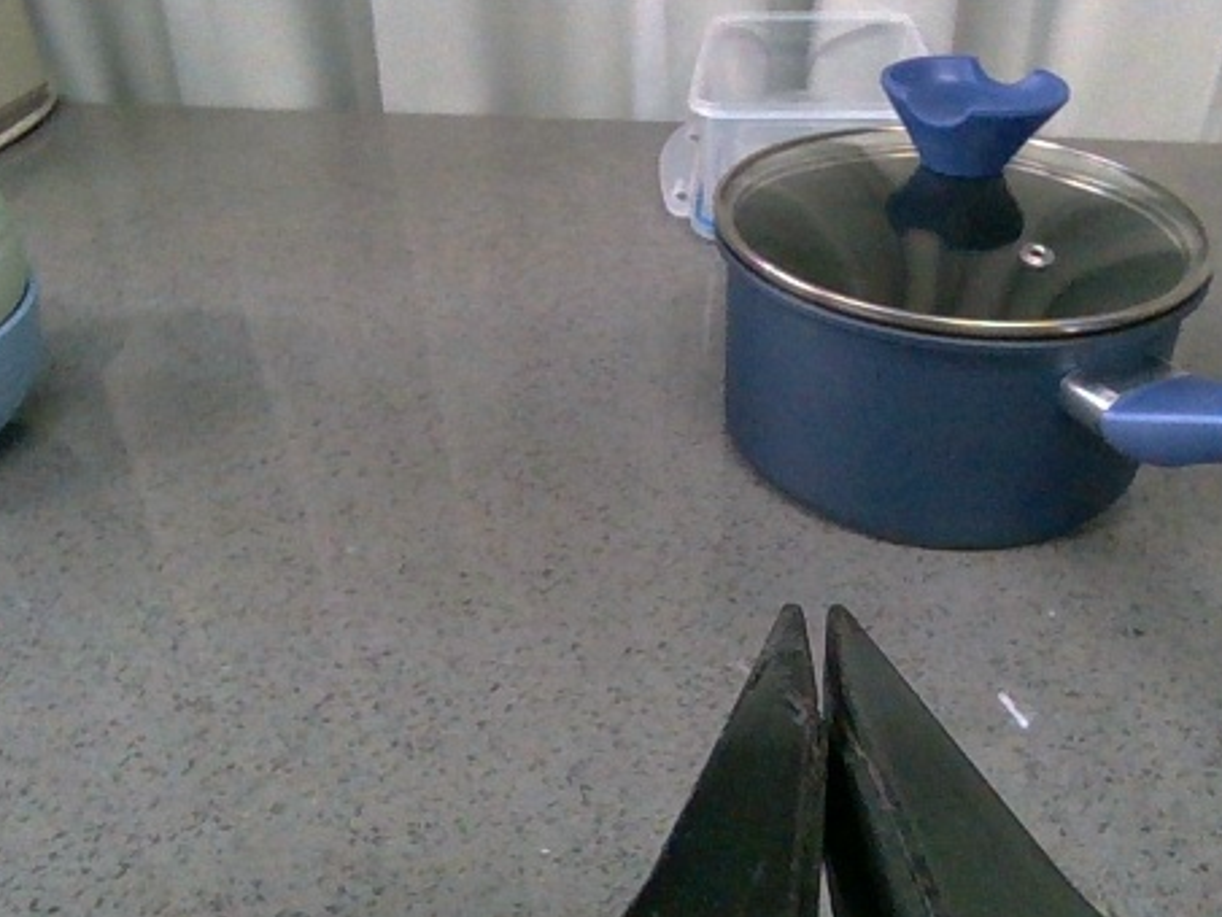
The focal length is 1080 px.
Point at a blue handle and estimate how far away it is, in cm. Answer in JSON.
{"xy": [969, 122], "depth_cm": 34.2}
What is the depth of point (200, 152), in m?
0.689
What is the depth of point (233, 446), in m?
0.410
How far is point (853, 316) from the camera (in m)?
0.325
